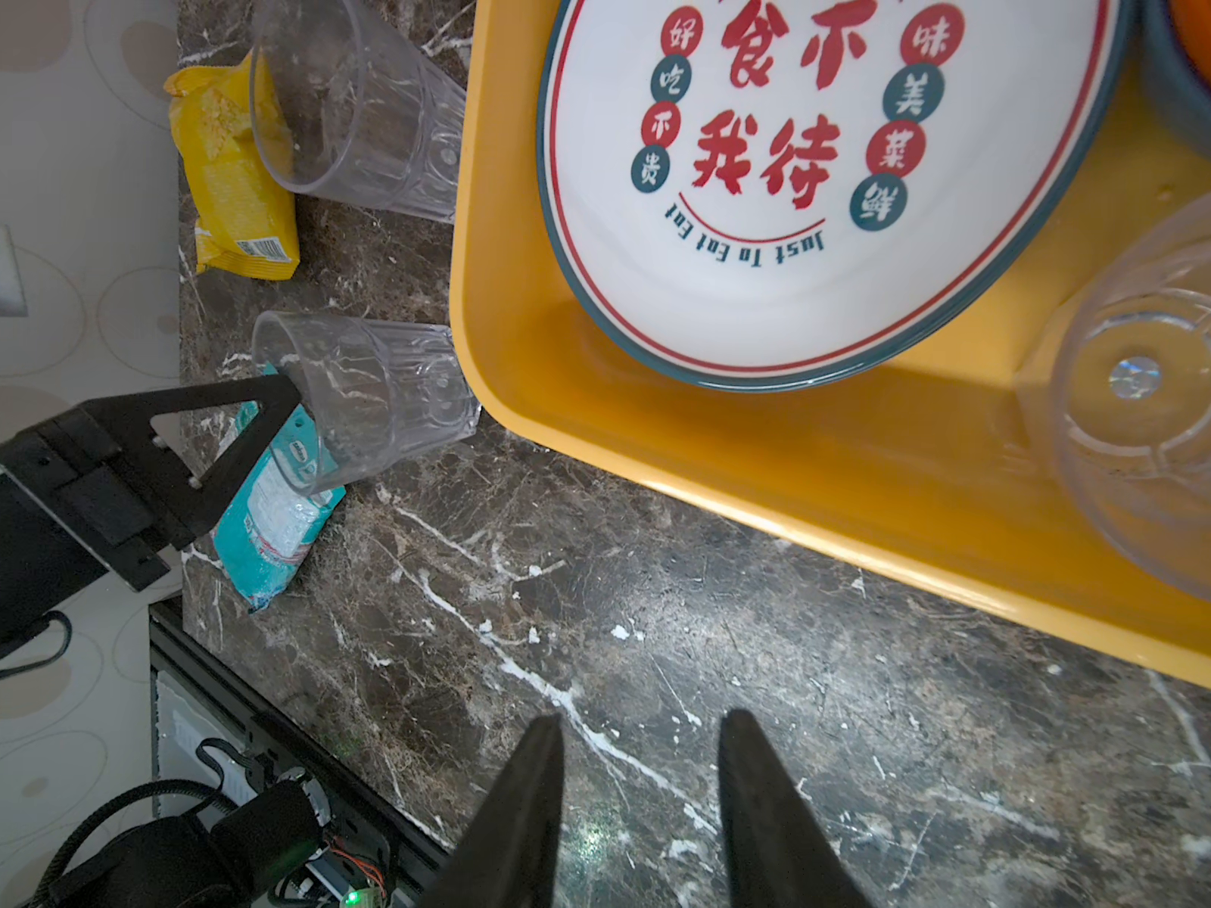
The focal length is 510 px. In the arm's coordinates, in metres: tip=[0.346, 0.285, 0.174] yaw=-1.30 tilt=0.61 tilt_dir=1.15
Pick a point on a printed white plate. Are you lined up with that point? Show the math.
Printed white plate: at (821, 180)
Spot straight below the gripper: (802, 536)
Error right in the image: about 0.010 m
Error up in the image: about 0.134 m
Image right, in the arm's axes = (cos(yaw), sin(yaw)) = (cos(-1.30), sin(-1.30)) = (0.267, -0.964)
Image up, in the arm's axes = (-sin(yaw), cos(yaw)) = (0.964, 0.267)
Move = error right * image right + error up * image up = 0.010 * (0.267, -0.964) + 0.134 * (0.964, 0.267) = (0.132, 0.026) m
Goal = tip + move = (0.346, 0.285) + (0.132, 0.026) = (0.478, 0.311) m
Length of the move = sqrt(0.132^2 + 0.026^2) = 0.135 m
Lined up (within 0.02 m)? 0.135 >= 0.02, so no
